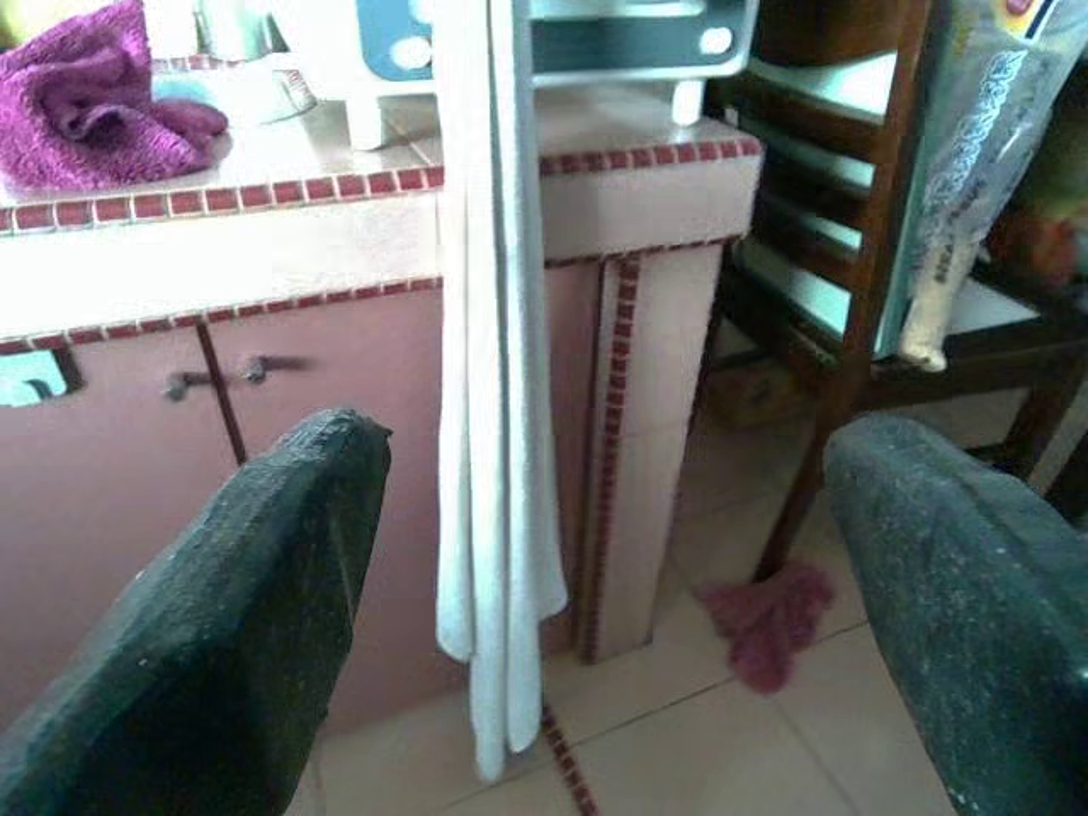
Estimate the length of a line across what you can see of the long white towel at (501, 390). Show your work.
True size: about 8.2 cm
Endpoints: (443, 391), (548, 390)
Apparent size = sqrt((548 - 443)^2 + (391 - 390)^2) = 105 px
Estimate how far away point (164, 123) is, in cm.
45.7
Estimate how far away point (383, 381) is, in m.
0.582
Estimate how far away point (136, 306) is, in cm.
42.8
